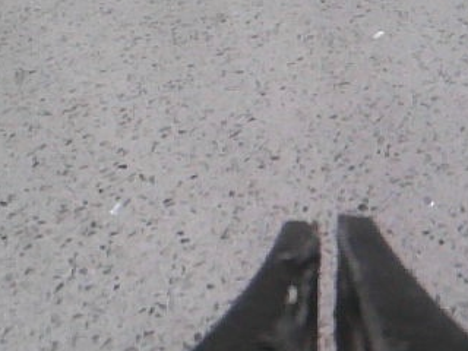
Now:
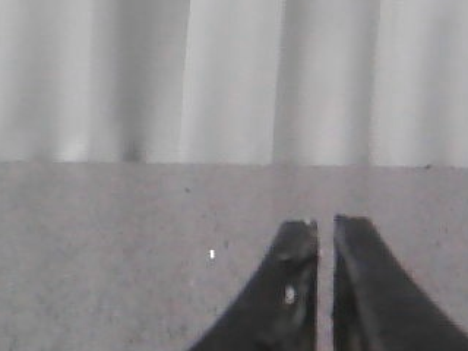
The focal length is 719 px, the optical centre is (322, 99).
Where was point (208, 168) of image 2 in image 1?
out of view
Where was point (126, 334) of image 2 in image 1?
out of view
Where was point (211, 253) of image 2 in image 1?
out of view
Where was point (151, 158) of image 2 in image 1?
out of view
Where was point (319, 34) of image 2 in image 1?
out of view
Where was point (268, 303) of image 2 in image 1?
on the gripper
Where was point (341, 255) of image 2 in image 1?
on the gripper
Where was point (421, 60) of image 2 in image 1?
out of view
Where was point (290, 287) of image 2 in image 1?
on the gripper
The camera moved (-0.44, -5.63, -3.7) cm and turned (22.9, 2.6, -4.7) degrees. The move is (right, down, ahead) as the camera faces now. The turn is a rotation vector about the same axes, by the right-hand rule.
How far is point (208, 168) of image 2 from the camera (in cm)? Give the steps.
Same point in image 1: out of view, so can't triangulate
Estimated depth ≈ 68.8 cm
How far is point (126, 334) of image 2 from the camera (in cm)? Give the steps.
Same point in image 1: out of view, so can't triangulate
Estimated depth ≈ 38.7 cm
